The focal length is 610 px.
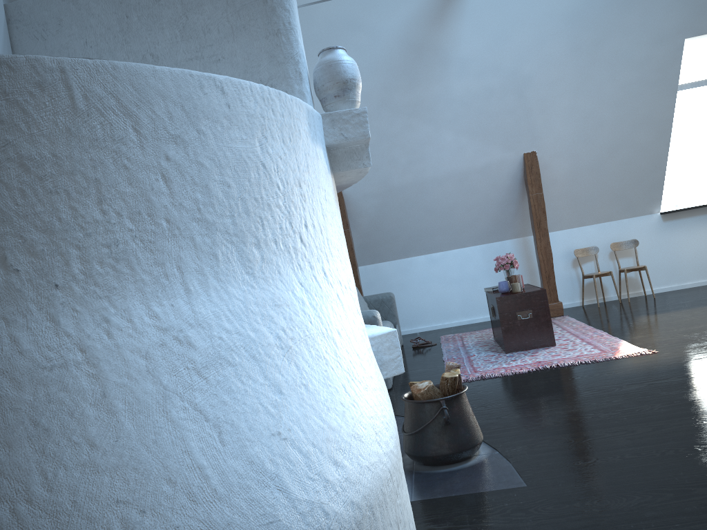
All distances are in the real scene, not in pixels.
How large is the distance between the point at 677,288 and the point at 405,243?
330cm

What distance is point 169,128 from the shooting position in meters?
1.64

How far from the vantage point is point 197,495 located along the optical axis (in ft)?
4.09

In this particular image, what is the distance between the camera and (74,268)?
1442 millimetres

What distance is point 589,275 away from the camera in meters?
7.14

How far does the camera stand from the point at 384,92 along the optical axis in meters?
6.28

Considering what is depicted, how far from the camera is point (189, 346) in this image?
4.90 feet

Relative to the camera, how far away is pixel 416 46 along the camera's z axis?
597cm

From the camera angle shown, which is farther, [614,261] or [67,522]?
[614,261]

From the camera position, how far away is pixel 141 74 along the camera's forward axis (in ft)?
5.24

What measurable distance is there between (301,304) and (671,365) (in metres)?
2.98

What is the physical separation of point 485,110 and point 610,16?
1429 mm

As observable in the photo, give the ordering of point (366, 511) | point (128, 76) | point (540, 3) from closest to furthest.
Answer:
1. point (366, 511)
2. point (128, 76)
3. point (540, 3)

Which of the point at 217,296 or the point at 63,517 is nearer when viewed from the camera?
the point at 63,517

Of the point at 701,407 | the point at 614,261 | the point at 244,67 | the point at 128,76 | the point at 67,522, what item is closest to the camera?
the point at 67,522

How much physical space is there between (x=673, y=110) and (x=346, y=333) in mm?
5923

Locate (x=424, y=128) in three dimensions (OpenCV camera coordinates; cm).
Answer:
(76, -147, 655)

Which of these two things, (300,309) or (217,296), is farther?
(300,309)

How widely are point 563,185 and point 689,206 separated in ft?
5.80

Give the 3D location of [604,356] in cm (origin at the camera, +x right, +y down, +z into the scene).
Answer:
(181, 66, 442)

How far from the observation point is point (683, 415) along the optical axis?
2886 mm

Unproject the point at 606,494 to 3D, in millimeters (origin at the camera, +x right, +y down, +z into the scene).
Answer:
(907, 823, 2195)

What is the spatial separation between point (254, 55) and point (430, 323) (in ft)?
18.6
